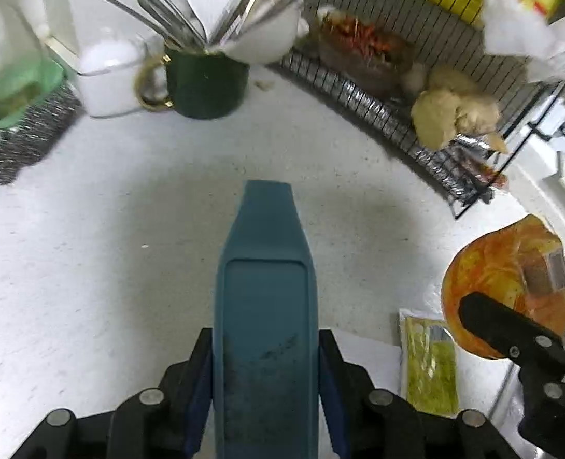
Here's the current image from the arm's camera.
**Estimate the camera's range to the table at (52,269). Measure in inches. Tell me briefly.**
The camera sees the table at (52,269) at a depth of 7.9in.

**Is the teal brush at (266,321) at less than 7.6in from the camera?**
yes

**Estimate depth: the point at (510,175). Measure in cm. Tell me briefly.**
The estimated depth of the point at (510,175) from the camera is 34.0cm.

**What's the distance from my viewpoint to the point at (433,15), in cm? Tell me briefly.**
Seen from the camera, the point at (433,15) lies at a depth of 25.5cm.

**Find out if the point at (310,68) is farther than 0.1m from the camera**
yes

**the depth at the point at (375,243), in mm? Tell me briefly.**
The point at (375,243) lies at roughly 267mm from the camera.

